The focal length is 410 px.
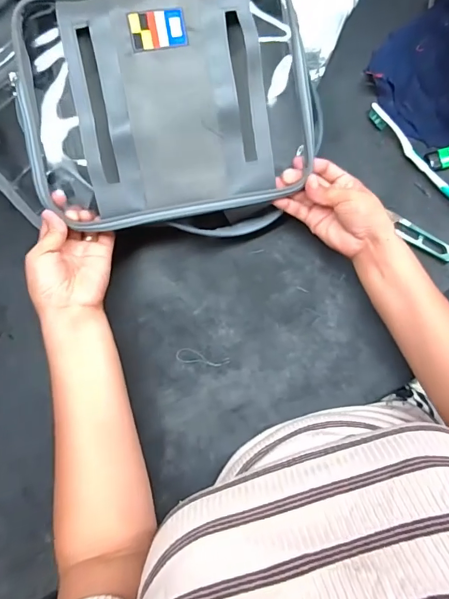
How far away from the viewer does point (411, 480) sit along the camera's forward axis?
0.239 m

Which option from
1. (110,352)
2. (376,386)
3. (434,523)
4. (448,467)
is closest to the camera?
(434,523)

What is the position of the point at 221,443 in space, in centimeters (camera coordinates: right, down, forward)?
(-0.2, 14.6, 45.1)

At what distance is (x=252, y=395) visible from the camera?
1.487 feet

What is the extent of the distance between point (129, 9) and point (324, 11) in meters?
0.288

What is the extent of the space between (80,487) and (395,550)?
0.251m

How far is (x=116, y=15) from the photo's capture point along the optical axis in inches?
13.55

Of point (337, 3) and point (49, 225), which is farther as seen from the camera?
point (337, 3)

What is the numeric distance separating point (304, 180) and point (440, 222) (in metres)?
0.184

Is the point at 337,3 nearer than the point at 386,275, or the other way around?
the point at 386,275

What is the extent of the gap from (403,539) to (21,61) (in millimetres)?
460

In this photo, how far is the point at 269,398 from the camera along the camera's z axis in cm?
45.2

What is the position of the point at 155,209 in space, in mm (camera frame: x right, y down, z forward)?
(-67, -91, 397)

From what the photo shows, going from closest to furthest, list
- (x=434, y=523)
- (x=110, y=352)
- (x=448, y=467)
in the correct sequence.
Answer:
(x=434, y=523), (x=448, y=467), (x=110, y=352)

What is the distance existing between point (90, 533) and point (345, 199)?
14.39 inches

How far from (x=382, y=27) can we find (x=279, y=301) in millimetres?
394

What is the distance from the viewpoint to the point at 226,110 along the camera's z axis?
370mm

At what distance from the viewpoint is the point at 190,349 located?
467 mm

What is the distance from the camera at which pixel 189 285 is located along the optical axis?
477 mm

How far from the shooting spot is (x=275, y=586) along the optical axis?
0.723ft

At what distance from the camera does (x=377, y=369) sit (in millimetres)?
445

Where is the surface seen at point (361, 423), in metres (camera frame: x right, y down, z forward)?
(0.118, 0.103, 0.361)
